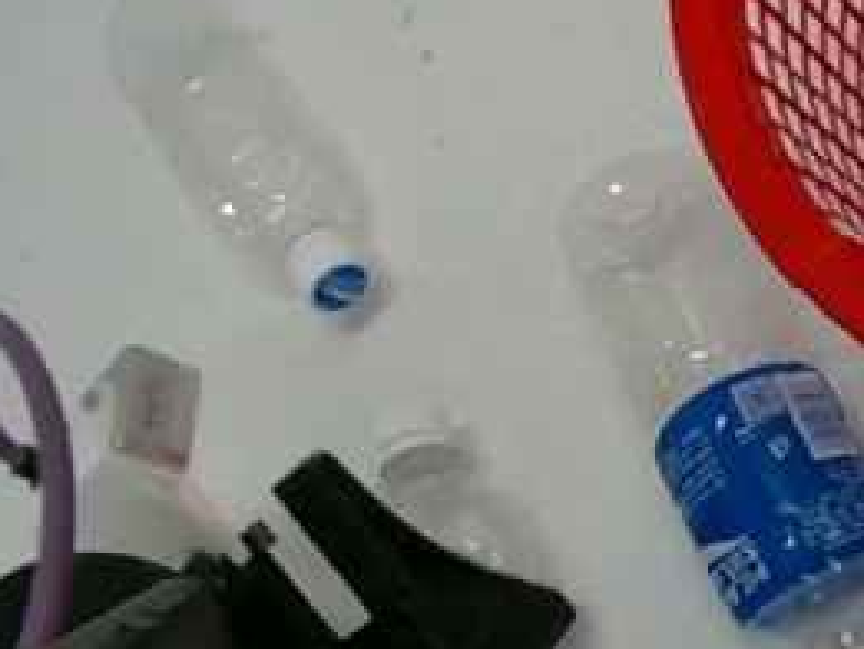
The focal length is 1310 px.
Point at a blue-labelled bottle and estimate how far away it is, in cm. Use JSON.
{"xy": [759, 458], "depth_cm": 40.4}
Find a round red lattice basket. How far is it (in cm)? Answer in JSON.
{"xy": [806, 38], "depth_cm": 31.1}
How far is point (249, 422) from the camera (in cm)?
58.7
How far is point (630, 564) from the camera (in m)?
0.480
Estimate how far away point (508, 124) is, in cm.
56.5
